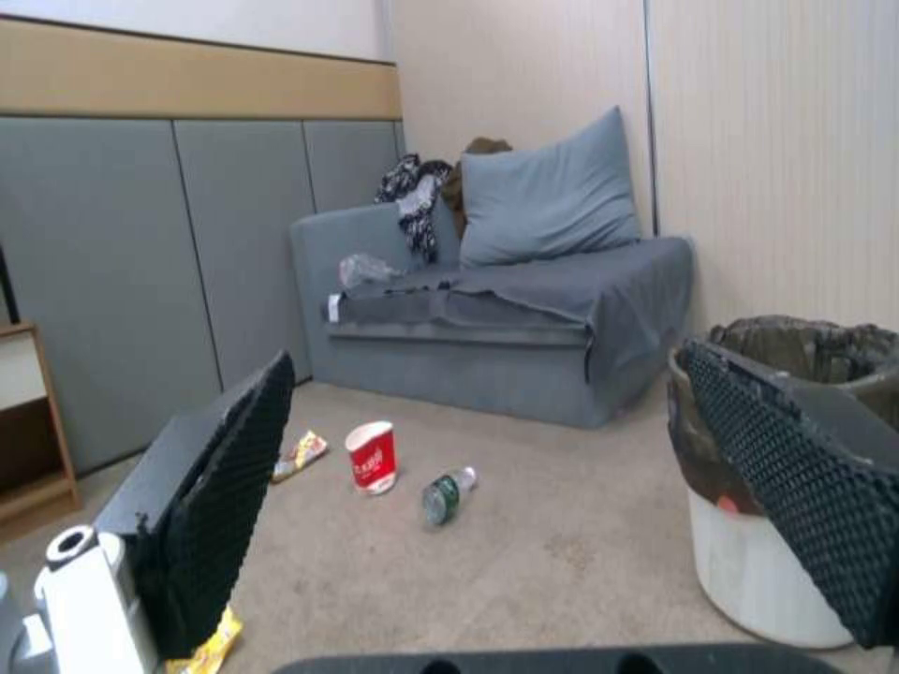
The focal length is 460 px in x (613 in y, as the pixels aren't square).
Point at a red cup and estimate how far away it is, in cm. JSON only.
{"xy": [370, 443], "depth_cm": 100.9}
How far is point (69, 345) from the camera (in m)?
1.464
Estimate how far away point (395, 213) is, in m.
2.148
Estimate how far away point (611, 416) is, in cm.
117.4
